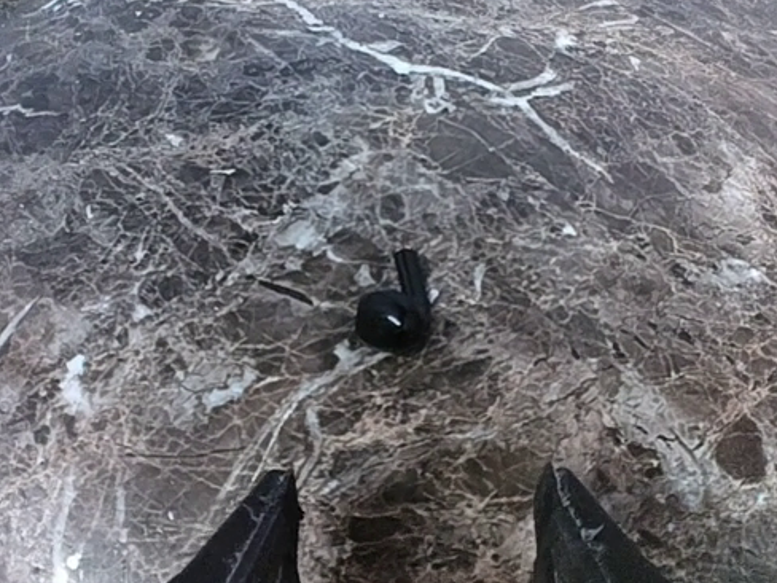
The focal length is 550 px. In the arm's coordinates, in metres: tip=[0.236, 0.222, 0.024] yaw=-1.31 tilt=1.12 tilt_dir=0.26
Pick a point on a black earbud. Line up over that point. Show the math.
Black earbud: at (392, 317)
Where the gripper would land: (418, 510)
Error right in the picture ≈ -0.005 m
Error up in the picture ≈ 0.043 m
Picture right, in the arm's axes = (cos(yaw), sin(yaw)) = (cos(-1.31), sin(-1.31)) = (0.258, -0.966)
Picture up, in the arm's axes = (-sin(yaw), cos(yaw)) = (0.966, 0.258)
Move = error right · picture right + error up · picture up = -0.005 · (0.258, -0.966) + 0.043 · (0.966, 0.258) = (0.040, 0.016) m
Goal = tip + move = (0.236, 0.222) + (0.040, 0.016) = (0.276, 0.238) m
Distance to move = √(0.040² + 0.016²) = 0.043 m
Lined up before the move (within 0.02 m)? 0.043 ≥ 0.02, so no
